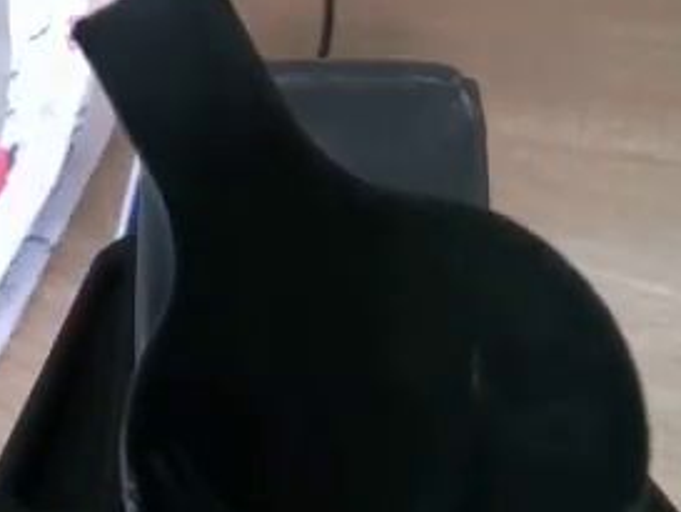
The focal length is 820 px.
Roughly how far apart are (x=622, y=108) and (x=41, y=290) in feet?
0.916

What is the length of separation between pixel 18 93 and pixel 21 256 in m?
0.074

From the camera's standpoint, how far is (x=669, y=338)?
0.338 m

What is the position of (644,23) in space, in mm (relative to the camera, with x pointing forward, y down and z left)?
(384, -99, -128)

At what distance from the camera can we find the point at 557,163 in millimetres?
370

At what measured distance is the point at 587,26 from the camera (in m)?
0.389

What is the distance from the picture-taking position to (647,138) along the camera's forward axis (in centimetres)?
36.7

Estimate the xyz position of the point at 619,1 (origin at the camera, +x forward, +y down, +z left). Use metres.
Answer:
(0.390, -0.111, -0.120)

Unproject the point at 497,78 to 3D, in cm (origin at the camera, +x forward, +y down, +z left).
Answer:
(38.9, -7.9, -6.8)

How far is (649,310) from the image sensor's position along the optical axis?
13.50 inches

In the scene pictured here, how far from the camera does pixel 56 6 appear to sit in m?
0.347

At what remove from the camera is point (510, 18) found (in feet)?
1.305

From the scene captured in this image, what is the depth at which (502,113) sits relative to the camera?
1.256 ft

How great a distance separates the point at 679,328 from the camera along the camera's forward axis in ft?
1.111
